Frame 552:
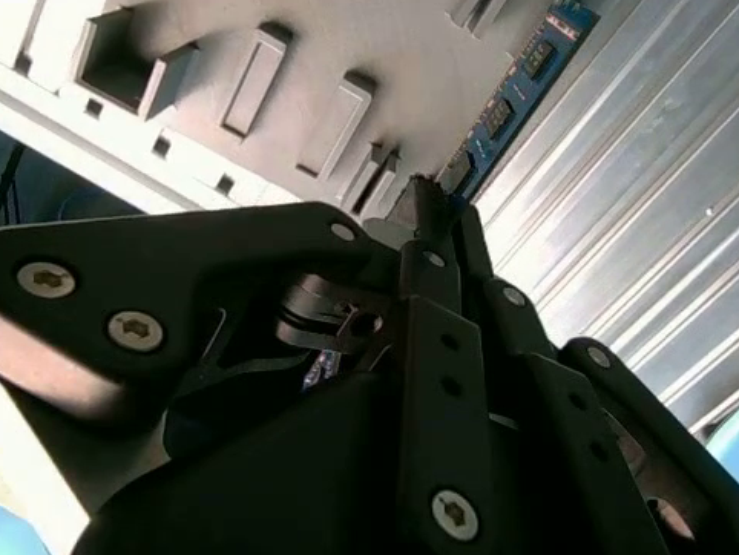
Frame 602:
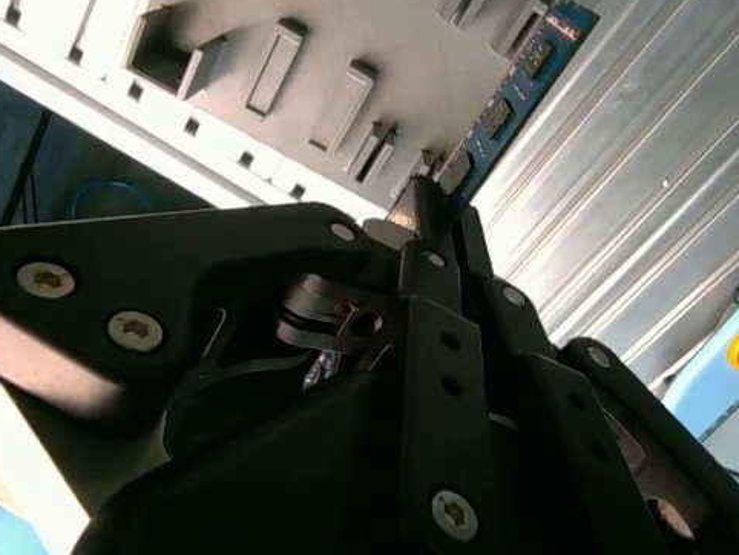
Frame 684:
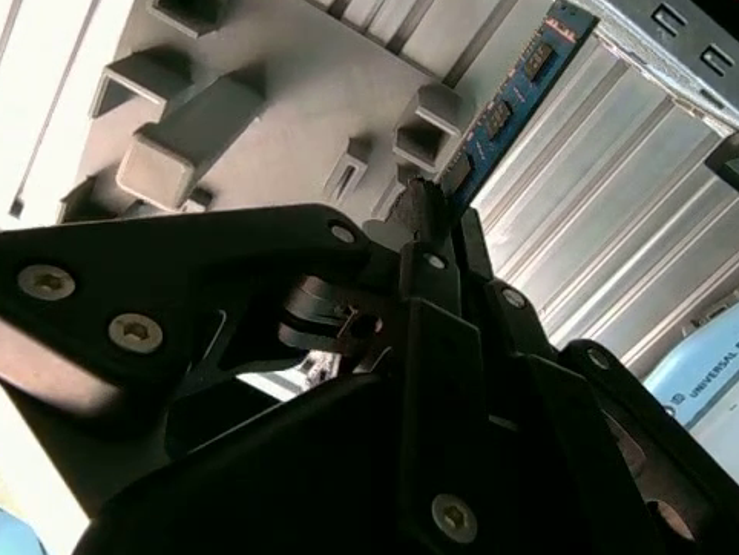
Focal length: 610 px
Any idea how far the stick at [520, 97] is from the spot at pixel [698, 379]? About 355mm apart.
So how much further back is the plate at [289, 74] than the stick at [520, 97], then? By about 221mm.
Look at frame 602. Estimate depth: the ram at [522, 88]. 147mm.
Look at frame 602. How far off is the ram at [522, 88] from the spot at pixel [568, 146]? My estimate is 255mm.
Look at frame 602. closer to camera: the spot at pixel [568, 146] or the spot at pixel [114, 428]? The spot at pixel [114, 428] is closest.
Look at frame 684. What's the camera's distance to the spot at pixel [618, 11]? Looks like 187mm.
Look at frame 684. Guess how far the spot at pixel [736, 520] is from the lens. The depth is 92mm.
